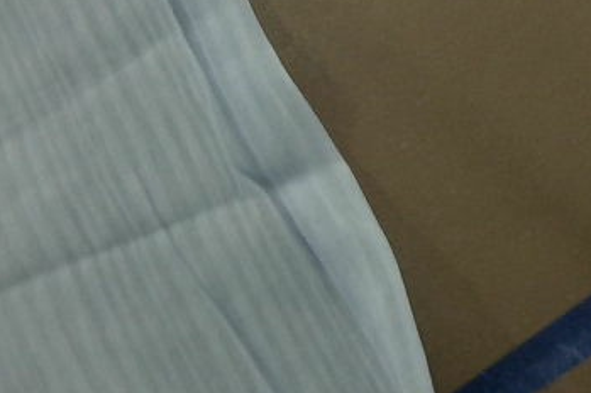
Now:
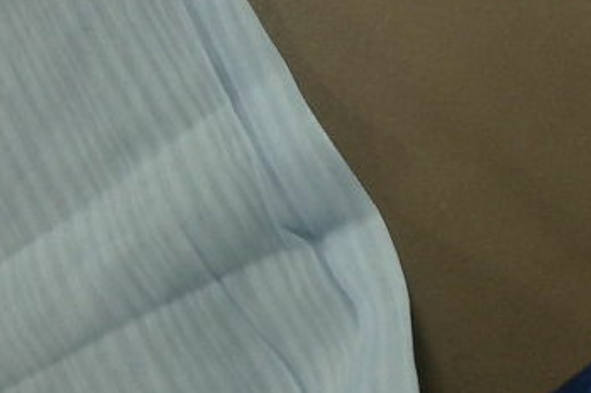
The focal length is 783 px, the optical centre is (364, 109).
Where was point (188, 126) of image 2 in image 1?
[136, 53]
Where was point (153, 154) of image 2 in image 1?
[96, 83]
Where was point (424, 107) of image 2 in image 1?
[389, 41]
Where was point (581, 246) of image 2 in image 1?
[552, 193]
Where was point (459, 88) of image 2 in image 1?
[428, 23]
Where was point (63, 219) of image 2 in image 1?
out of view
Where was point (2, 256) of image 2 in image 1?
out of view
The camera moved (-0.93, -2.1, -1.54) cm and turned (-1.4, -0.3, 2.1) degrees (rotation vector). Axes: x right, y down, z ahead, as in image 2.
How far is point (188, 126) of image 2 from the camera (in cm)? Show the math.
In image 1: (136, 53)
Lens distortion: small
Without the rotation = (136, 53) rotated by (1.4, 0.3, -2.1) degrees = (138, 42)
Disparity in y = 42 − 126 = -84 px
Pixels from centre = 42 − 109 = -67 px
Depth = (focal length × move down − pixels from centre × move ahead) ÷ disparity = (783 × (-2.1) − (-67) × (-1.54)) ÷ (-84) = (-1644.3 − 103.18) ÷ (-84) = -1747.48 ÷ (-84) = 20.8 cm
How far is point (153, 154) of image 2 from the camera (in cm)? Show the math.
In image 1: (96, 83)
Lens distortion: small
Without the rotation = (96, 83) rotated by (1.4, 0.3, -2.1) degrees = (99, 74)
Disparity in y = 74 − 154 = -80 px
Pixels from centre = 74 − 109 = -35 px
Depth = (focal length × move down − pixels from centre × move ahead) ÷ disparity = (783 × (-2.1) − (-35) × (-1.54)) ÷ (-80) = (-1644.3 − 53.9) ÷ (-80) = -1698.2 ÷ (-80) = 21.2 cm
